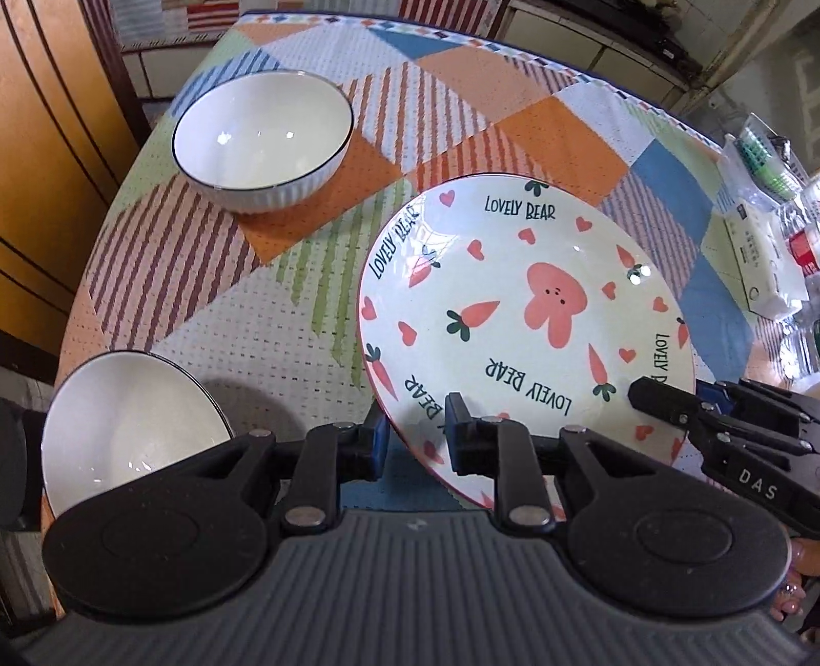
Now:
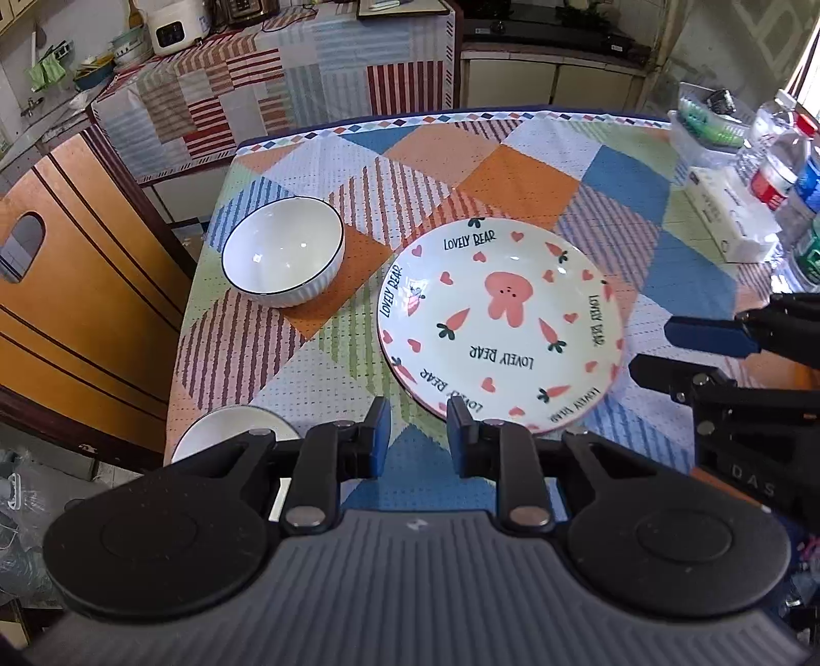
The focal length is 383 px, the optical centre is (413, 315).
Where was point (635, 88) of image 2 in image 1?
[672, 97]
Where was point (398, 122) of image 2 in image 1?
[439, 34]
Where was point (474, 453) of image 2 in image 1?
on the gripper
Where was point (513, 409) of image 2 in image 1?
hidden
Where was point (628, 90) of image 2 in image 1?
[663, 97]
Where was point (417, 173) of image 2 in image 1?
[451, 93]
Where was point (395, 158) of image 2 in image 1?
[428, 69]
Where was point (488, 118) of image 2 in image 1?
[542, 65]
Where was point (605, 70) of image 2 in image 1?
[648, 70]
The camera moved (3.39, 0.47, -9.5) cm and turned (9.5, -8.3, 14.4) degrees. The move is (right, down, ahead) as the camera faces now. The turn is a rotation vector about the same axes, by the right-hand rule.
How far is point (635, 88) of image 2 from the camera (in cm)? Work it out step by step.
Match in image 1: (672, 97)
Lens distortion: too large to triangulate
Depth ~ 109.6 cm
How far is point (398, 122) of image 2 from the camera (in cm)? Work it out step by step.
Match in image 1: (439, 34)
Lens distortion: too large to triangulate
Depth ~ 52.4 cm
